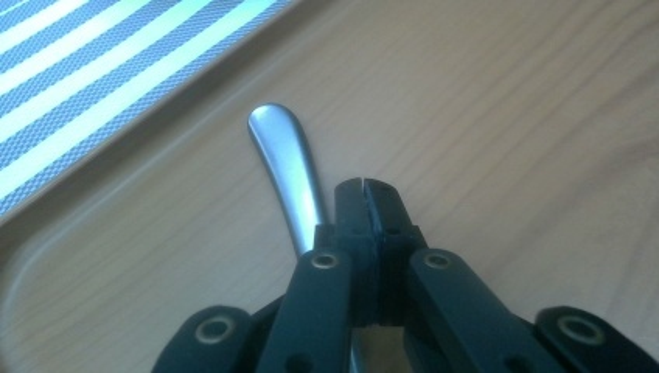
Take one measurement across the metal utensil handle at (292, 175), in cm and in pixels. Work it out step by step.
Actual size ≈ 1.5 cm
Edge pixels: (274, 182), (313, 167)
Apparent size = sqrt((313 - 274)^2 + (182 - 167)^2) = 42 px
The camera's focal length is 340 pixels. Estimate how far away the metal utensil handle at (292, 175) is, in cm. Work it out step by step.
Distance from the camera = focal length * actual size / apparent size = 340 * 1.5 / 42 = 12.1 cm
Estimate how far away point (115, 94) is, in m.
0.142
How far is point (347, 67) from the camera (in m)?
0.139
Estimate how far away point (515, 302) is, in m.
0.105
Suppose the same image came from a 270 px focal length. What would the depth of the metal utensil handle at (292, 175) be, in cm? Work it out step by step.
Distance from the camera = focal length * actual size / apparent size = 270 * 1.5 / 42 = 9.6 cm
